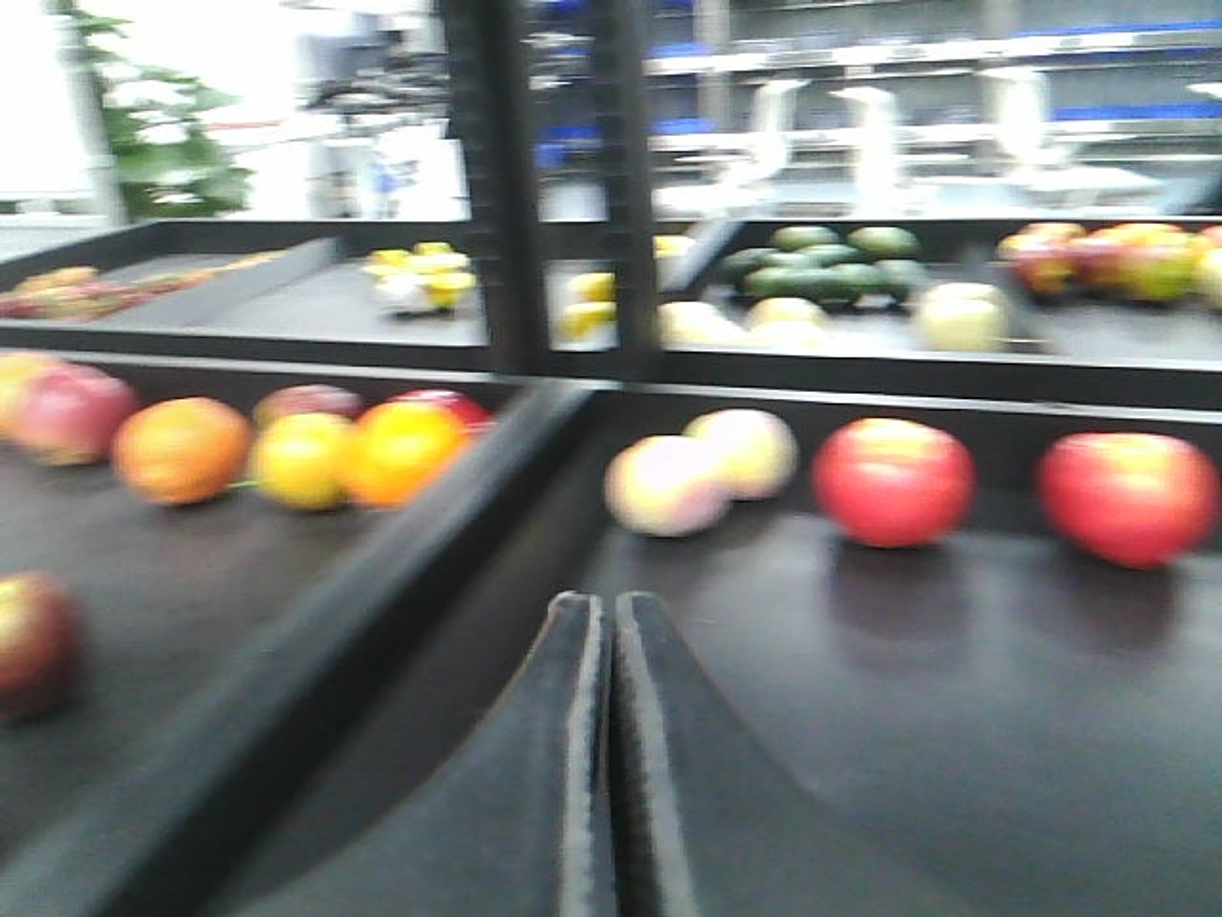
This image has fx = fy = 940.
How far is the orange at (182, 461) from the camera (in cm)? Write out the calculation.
Physical size: about 8.9 cm
Edges: (182, 400), (182, 503)
Apparent size = 503 - 400 = 103 px
Distance = focal length * physical size / apparent size = 940 * 8.9 / 103 = 81.2 cm
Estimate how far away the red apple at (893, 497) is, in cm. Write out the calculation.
Physical size: about 9.4 cm
Edges: (893, 419), (893, 545)
Apparent size = 545 - 419 = 126 px
Distance = focal length * physical size / apparent size = 940 * 9.4 / 126 = 70.1 cm
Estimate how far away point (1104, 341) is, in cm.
109.3
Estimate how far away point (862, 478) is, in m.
0.67
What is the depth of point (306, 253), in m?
1.69
